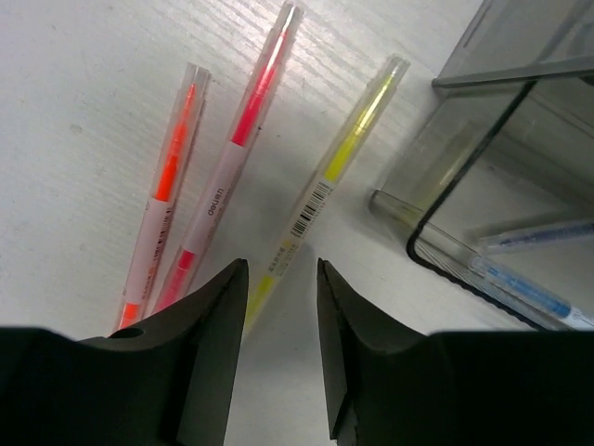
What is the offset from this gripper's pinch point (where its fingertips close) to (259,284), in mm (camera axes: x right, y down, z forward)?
(-11, 9, 16)

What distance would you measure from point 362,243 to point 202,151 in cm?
7.9

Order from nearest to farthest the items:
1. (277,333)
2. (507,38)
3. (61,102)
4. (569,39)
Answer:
1. (569,39)
2. (507,38)
3. (61,102)
4. (277,333)

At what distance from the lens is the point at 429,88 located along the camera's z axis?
0.472 ft

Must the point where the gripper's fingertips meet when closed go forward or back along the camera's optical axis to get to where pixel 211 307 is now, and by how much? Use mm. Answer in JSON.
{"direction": "back", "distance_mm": 56}

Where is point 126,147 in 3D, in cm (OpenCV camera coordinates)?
(-6.7, -3.2, 14.3)

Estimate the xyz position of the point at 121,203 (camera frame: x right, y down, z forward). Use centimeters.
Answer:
(-7.3, -1.0, 15.0)

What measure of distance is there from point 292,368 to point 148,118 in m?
0.133

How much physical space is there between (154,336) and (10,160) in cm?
11.9

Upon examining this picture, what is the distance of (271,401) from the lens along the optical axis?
18.8 centimetres

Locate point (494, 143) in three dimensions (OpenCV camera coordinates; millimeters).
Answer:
(83, -36, 151)

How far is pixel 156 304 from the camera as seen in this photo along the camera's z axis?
164 mm

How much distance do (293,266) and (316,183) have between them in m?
0.039

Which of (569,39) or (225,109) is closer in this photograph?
(569,39)

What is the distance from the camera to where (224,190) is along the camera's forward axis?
0.487ft

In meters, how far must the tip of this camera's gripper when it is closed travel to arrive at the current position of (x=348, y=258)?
0.034

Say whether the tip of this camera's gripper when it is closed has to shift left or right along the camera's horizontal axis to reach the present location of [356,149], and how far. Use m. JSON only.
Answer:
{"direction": "right", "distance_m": 0.031}

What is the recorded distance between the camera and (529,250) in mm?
170

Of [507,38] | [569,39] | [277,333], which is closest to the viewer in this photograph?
[569,39]

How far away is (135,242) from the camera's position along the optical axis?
0.156 m

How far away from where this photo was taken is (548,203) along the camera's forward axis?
0.528 feet

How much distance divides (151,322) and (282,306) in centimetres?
9.3

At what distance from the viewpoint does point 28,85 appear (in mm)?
133

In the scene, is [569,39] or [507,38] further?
[507,38]

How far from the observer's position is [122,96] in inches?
5.39

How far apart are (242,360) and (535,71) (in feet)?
0.533

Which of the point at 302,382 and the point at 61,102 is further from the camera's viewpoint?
the point at 302,382
